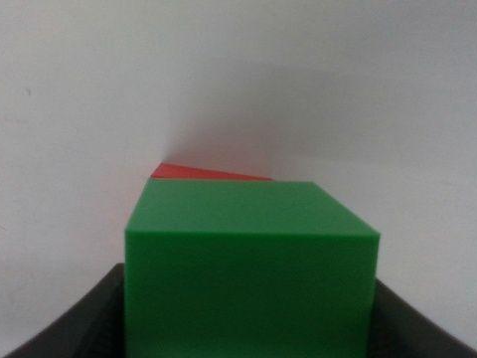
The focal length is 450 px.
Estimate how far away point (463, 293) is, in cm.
21.1
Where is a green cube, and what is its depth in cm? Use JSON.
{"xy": [249, 261], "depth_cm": 10.5}
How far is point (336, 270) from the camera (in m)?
0.104
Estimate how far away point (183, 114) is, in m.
0.195
